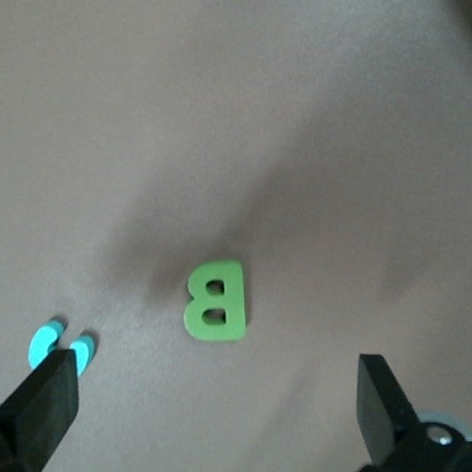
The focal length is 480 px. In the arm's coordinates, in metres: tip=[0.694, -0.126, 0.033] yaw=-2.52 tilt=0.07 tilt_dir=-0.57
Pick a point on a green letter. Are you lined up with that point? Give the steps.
Green letter: pixel (215, 317)
Spot straight below the gripper: (225, 342)
Error right in the picture ≈ -0.005 m
Error up in the picture ≈ 0.011 m
Picture right, in the arm's axes = (cos(yaw), sin(yaw)) = (cos(-2.52), sin(-2.52)) = (-0.813, -0.582)
Picture up, in the arm's axes = (-sin(yaw), cos(yaw)) = (0.582, -0.813)
Move = error right × picture right + error up × picture up = -0.005 × (-0.813, -0.582) + 0.011 × (0.582, -0.813) = (0.010, -0.006) m
Target = tip + move = (0.694, -0.126) + (0.010, -0.006) = (0.704, -0.132) m
Distance to move = √(0.010² + (-0.006)²) = 0.012 m
Lined up (within 0.02 m)? 0.012 < 0.02, so yes
